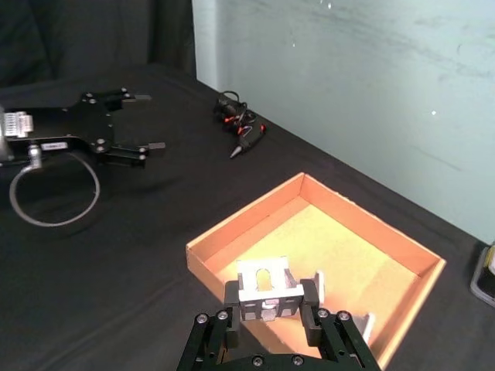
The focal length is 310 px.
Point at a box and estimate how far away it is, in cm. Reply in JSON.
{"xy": [380, 272], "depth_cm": 35.7}
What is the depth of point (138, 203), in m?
0.403
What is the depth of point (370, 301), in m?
0.326
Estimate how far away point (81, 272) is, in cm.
31.8
